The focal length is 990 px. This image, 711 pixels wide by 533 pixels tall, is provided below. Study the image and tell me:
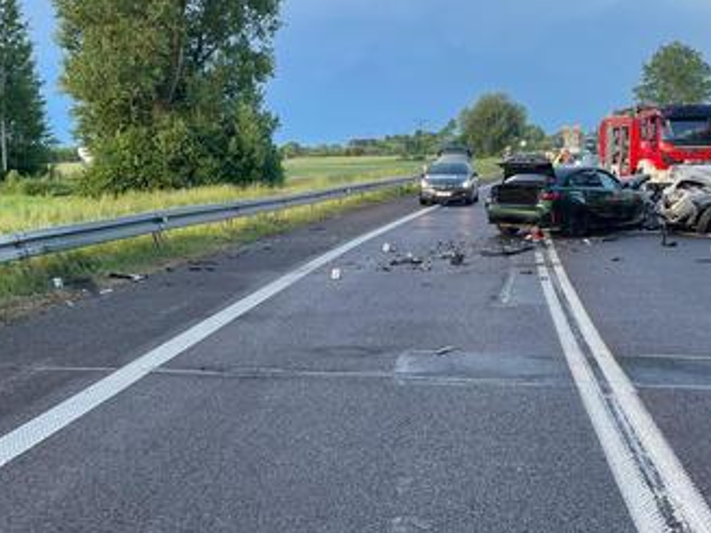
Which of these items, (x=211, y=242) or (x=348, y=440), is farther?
(x=211, y=242)

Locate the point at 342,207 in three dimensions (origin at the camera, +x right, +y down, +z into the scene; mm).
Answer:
(-410, -1942, 33541)

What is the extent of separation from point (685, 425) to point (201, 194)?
2700 cm

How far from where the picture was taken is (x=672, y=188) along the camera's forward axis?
22.7m

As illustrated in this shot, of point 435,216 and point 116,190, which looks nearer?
point 435,216

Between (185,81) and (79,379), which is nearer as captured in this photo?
(79,379)

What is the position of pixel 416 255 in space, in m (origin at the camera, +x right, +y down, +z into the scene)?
(1.09, -0.19, 17.61)

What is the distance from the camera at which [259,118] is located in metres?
44.0

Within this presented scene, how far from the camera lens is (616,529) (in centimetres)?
430

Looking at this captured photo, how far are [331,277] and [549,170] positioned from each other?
12.2m

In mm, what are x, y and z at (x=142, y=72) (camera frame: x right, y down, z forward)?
(-8583, -7796, 41552)

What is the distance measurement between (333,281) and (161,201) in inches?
616

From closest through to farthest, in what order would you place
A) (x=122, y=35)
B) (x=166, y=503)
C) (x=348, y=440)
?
1. (x=166, y=503)
2. (x=348, y=440)
3. (x=122, y=35)

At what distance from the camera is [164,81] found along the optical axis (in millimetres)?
42628

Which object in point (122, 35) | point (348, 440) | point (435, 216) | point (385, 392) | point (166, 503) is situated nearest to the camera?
point (166, 503)

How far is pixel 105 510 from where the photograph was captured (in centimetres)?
471

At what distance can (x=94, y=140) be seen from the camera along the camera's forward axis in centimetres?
4312

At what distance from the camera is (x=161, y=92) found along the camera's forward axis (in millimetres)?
42991

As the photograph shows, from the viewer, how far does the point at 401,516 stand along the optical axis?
4.53m

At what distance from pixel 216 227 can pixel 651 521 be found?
59.3ft

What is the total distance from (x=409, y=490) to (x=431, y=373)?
2.89m

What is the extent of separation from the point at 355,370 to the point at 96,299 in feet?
17.6

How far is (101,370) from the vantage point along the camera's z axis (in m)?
7.94
